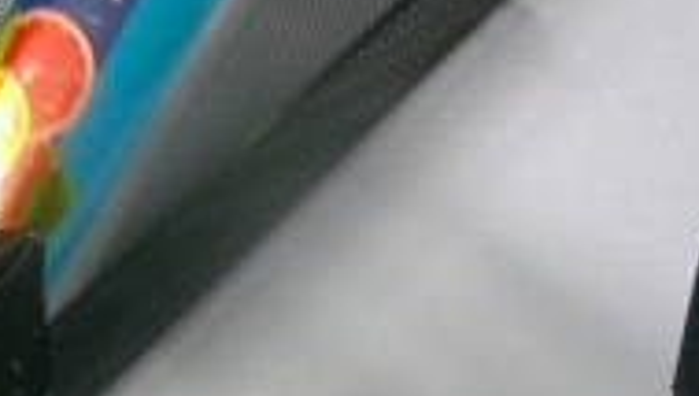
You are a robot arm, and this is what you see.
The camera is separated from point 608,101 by 30.0 centimeters.
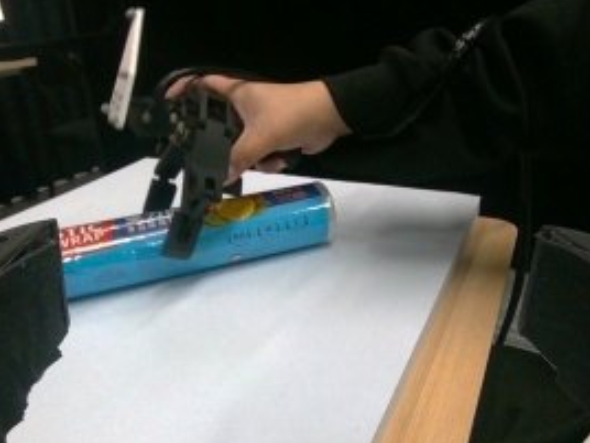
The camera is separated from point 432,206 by 55.3 centimeters.
